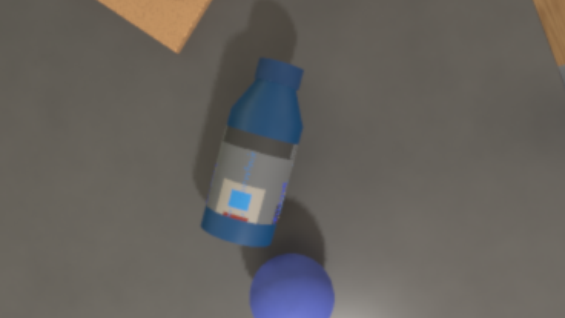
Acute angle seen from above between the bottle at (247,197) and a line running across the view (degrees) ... 75
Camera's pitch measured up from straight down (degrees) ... 4
